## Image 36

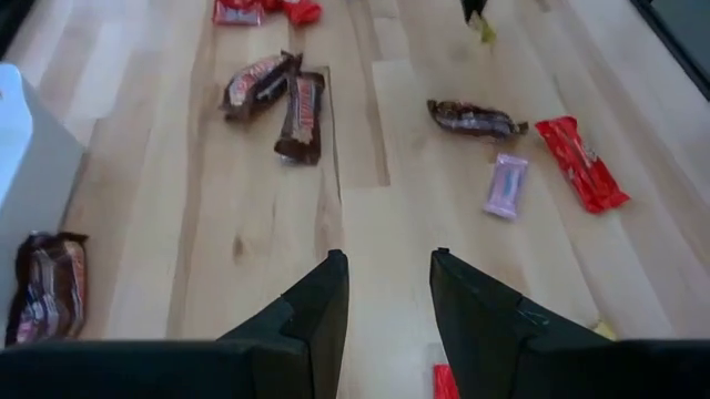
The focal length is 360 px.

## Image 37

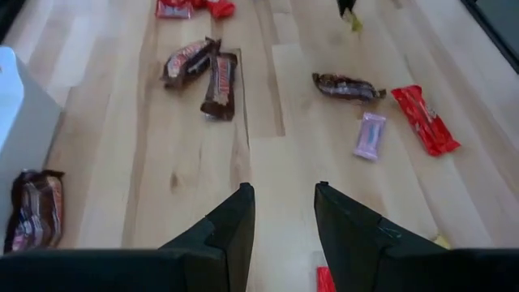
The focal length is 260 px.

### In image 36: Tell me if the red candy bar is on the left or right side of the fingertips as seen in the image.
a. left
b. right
b

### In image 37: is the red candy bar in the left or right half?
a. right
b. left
a

